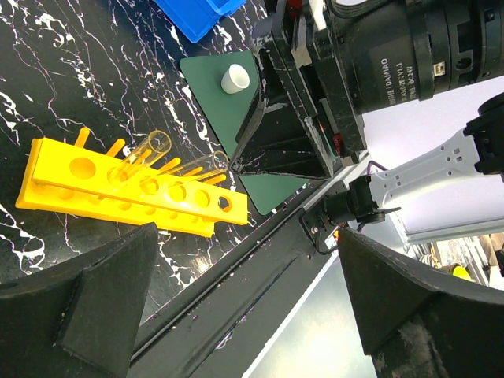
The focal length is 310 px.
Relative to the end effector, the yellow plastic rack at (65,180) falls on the left.
